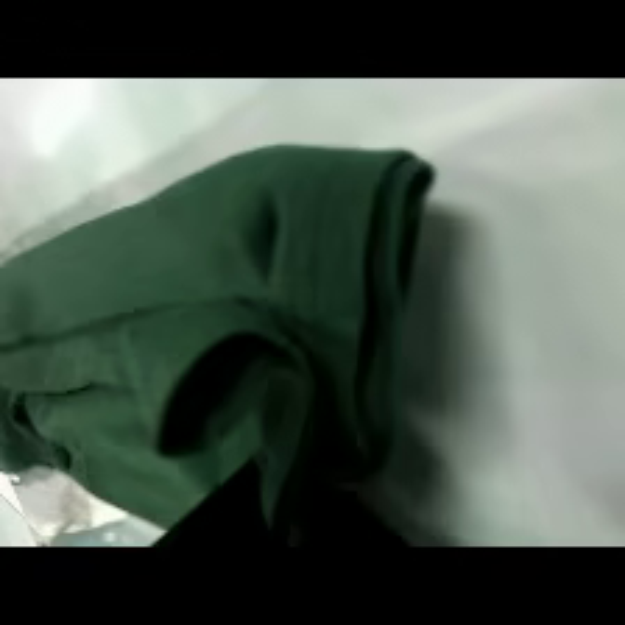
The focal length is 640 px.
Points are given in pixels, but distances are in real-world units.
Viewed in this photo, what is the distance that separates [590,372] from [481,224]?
0.037 m

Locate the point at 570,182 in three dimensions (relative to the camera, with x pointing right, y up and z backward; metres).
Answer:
(0.055, 0.030, -0.117)

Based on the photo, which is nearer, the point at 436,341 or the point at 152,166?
the point at 436,341

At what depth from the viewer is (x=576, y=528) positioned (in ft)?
0.480

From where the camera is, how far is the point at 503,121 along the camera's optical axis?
0.402 feet

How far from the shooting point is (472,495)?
6.38 inches

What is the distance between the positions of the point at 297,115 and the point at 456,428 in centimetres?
8.9

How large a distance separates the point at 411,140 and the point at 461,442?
0.236 feet

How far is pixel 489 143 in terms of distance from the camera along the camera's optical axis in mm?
127

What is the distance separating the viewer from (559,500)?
0.147 m

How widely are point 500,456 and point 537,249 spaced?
2.04 inches

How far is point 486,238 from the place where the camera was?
0.441ft

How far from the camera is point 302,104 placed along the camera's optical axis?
0.163 meters

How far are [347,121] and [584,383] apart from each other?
0.263 feet

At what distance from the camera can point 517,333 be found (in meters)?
0.138

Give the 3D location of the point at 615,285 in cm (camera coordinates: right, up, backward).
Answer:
(6.3, 1.1, -11.8)

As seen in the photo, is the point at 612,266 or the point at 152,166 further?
the point at 152,166

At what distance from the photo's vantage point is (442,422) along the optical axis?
15.7cm

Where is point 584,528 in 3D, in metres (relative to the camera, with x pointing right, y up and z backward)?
(0.070, -0.041, -0.145)

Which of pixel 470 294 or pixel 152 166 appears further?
pixel 152 166
